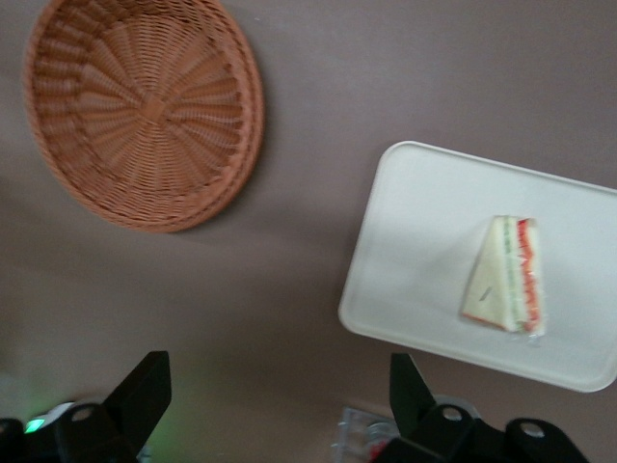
Locate the cream tray with one point.
424,222
Point to the sandwich.
506,275
Do you have the reddish-brown wicker basket in sight? Reply YES or NO.
YES
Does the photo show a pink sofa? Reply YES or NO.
NO
